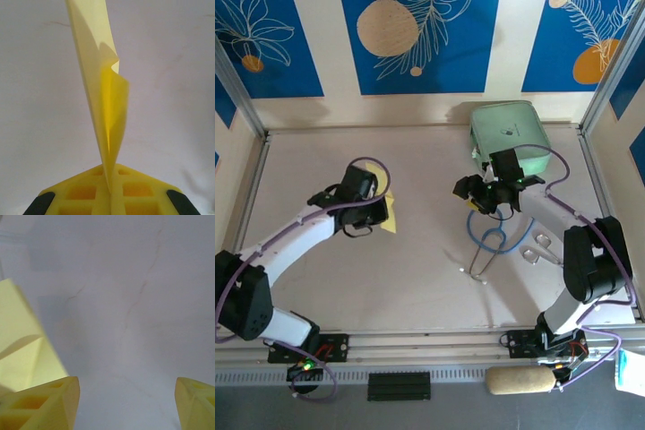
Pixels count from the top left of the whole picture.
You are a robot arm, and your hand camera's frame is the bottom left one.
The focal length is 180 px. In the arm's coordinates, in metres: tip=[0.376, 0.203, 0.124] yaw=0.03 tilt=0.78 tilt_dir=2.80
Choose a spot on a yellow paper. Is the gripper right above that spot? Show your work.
Yellow paper: at (9, 336)
Going straight down, the gripper lands at: (203, 339)
Gap right in the picture ~ -0.221 m
Gap up in the picture ~ -0.016 m
Picture right, in the arm's axes = (cos(yaw), sin(yaw)) = (cos(0.03), sin(0.03)) = (1.000, 0.030)
Picture up, in the arm's axes = (-sin(yaw), cos(yaw)) = (-0.030, 1.000)
Move = gap right * picture right + gap up * picture up = -0.221 * (1.000, 0.030) + (-0.016) * (-0.030, 1.000) = (-0.221, -0.023) m
New position = tip + move = (0.376, 0.203) + (-0.221, -0.023) = (0.155, 0.180) m
Distance to move = sqrt((-0.221)**2 + (-0.023)**2) = 0.222 m
Lined up (within 0.02 m)? 0.222 >= 0.02, so no
